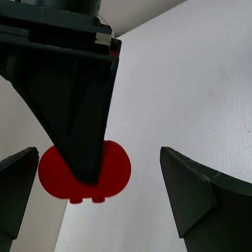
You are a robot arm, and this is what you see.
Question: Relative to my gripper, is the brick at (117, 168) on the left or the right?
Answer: right

